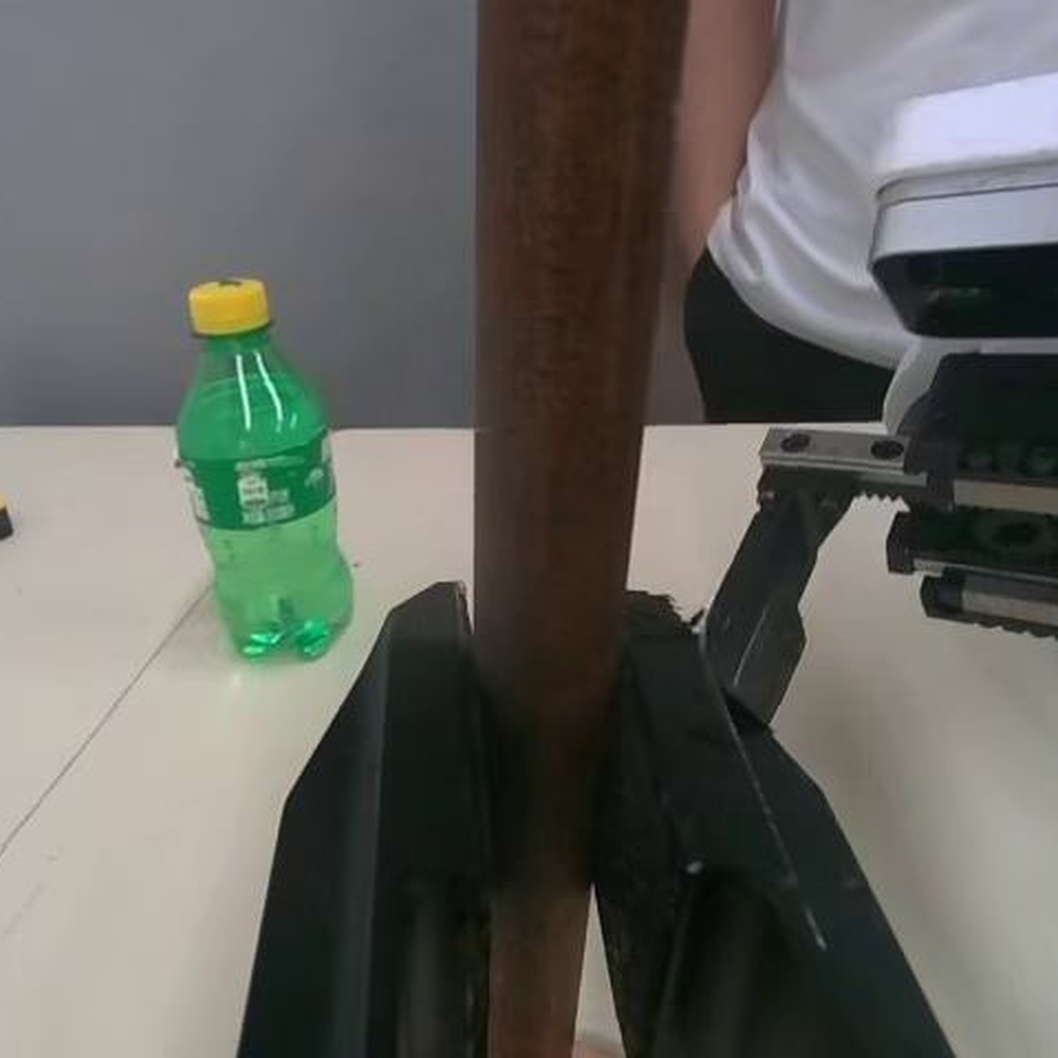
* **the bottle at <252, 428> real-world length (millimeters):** 154
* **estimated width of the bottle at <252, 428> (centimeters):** 5.6
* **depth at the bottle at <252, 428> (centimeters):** 33.3
